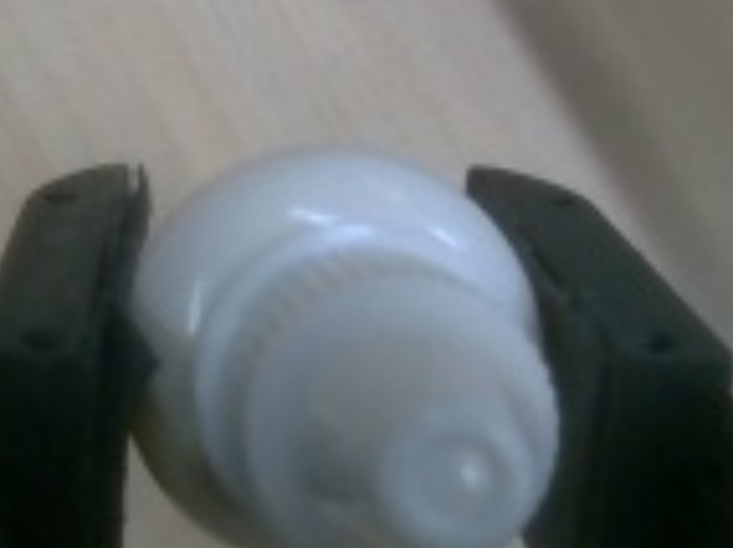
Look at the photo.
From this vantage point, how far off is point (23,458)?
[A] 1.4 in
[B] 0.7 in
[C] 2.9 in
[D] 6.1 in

[C]

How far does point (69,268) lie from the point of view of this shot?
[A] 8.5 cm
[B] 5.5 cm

[A]

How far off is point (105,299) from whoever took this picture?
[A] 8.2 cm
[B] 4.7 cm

[A]

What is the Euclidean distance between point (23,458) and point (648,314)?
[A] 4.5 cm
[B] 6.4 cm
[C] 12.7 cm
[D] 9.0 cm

[A]

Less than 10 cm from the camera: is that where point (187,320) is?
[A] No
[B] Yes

[B]

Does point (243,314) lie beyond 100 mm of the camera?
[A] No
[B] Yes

[A]

